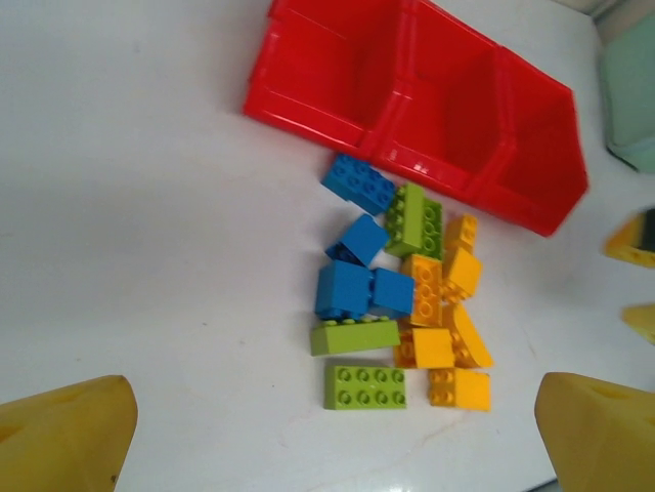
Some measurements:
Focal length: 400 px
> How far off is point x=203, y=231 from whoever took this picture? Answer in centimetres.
31.0
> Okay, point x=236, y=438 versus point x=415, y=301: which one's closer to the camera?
point x=236, y=438
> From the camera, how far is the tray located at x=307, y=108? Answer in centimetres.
33.5
